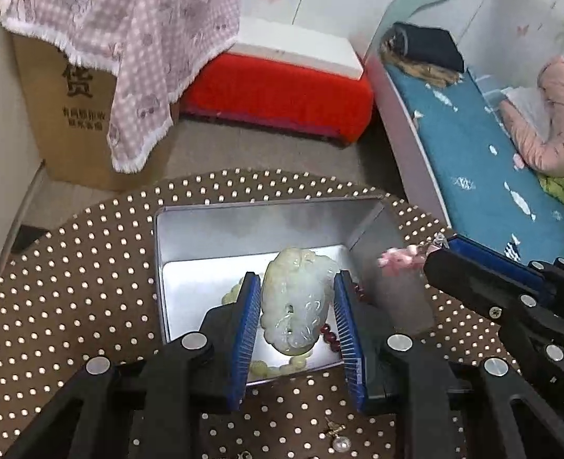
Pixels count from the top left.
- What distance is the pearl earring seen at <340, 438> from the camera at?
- roughly 6.8 in
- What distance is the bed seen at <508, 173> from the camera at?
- roughly 37.6 in
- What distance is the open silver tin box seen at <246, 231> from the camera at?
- roughly 7.8 in
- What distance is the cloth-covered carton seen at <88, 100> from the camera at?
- roughly 28.4 in
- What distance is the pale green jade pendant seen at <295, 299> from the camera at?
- roughly 4.9 in
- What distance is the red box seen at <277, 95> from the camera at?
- roughly 46.0 in
